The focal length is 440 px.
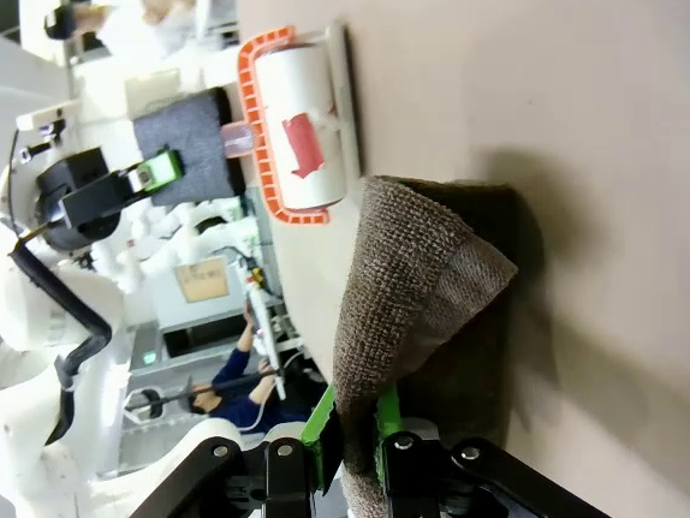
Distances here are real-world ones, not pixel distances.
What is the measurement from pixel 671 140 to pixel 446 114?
113 mm

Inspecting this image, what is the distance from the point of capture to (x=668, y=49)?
8.0 centimetres

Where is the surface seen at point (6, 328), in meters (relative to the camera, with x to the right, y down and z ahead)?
(-0.365, 0.074, 0.369)

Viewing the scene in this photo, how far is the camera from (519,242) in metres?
0.161

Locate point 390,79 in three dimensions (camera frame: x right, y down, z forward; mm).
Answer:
(25, -99, 230)

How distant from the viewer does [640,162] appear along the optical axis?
0.330ft

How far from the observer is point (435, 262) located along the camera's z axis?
114 millimetres

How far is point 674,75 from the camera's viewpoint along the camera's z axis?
81 millimetres

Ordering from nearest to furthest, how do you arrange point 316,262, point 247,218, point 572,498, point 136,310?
1. point 572,498
2. point 316,262
3. point 247,218
4. point 136,310

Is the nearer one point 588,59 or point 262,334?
point 588,59

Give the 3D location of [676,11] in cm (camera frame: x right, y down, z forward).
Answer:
(8.2, -6.1, 7.2)

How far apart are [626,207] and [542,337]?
2.64 inches

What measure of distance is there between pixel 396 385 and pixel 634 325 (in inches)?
3.04

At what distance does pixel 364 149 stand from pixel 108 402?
4.659m

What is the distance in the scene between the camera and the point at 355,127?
28.8 cm

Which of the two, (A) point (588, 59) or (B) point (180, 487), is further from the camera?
(A) point (588, 59)

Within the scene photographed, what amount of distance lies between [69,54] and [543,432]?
614.0 centimetres

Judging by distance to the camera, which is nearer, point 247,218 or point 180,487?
point 180,487

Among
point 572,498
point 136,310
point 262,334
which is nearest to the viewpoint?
point 572,498

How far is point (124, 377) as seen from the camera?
15.083ft

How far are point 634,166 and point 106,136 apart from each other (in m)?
5.912

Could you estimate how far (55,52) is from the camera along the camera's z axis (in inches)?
152.84

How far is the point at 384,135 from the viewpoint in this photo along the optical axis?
0.843 ft
